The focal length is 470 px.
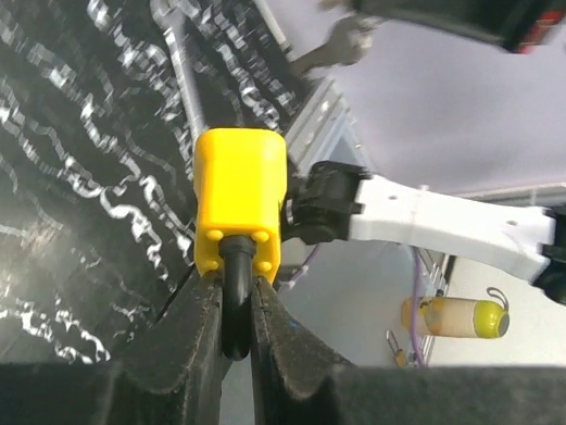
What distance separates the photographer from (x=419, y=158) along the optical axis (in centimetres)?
84.3

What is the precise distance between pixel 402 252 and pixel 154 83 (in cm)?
61.6

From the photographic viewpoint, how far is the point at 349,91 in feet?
2.615

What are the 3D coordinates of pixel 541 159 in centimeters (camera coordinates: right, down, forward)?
(39.3, -8.1, 75.3)

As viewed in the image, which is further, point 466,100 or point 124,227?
point 466,100

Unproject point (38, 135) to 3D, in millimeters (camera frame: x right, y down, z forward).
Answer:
(-222, -70, 409)

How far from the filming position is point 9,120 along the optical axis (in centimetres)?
39.0

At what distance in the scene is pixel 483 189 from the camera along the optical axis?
2.754 feet

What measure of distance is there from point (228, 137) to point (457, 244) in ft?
1.366

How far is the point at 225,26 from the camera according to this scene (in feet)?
2.023

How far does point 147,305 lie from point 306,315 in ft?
0.918

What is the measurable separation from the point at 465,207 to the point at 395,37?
0.312 metres

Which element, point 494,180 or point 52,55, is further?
point 494,180

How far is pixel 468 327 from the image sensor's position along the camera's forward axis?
0.843 metres

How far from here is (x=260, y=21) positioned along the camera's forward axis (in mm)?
675

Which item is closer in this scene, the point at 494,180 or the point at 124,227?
the point at 124,227

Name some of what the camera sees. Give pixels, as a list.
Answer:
- key [339,46]

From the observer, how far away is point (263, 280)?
13.1 centimetres
